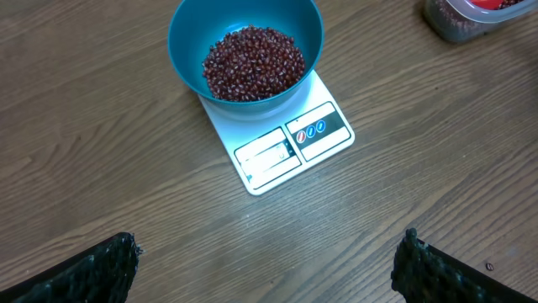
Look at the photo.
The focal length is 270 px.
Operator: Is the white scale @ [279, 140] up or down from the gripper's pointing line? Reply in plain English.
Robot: For pointing at the white scale @ [279, 140], the required vertical shift in the gripper frame is down.
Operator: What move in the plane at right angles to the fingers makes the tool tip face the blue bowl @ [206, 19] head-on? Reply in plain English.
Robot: The lateral and vertical move bringing the gripper in line with the blue bowl is 7.8 cm to the left and 7.1 cm up.
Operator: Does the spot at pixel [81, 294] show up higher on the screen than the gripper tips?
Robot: No.
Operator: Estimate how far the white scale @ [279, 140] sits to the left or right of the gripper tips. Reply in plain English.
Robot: With respect to the gripper tips, the lateral displacement of the white scale is 1.2 cm to the right.
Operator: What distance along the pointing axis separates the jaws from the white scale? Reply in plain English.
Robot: The remaining forward travel before the fingers are even with the white scale is 24.5 cm.
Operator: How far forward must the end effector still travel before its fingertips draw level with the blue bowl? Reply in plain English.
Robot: The fingertips would draw level with the blue bowl after a forward move of 30.2 cm.
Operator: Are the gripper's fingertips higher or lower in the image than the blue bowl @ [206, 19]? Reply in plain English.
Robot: The gripper's fingertips are lower in the image.
